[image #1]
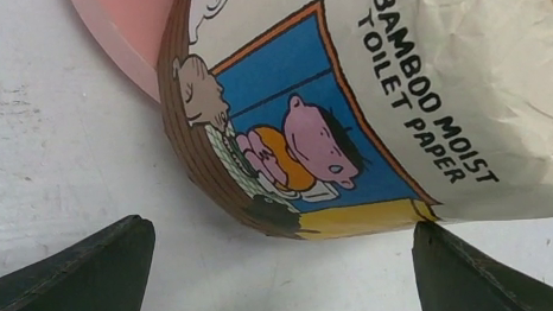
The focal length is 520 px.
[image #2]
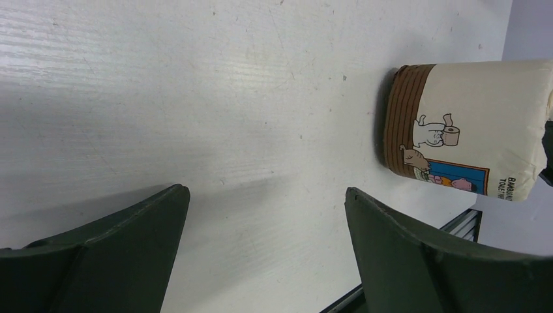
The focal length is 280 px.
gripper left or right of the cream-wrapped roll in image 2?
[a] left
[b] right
[a]

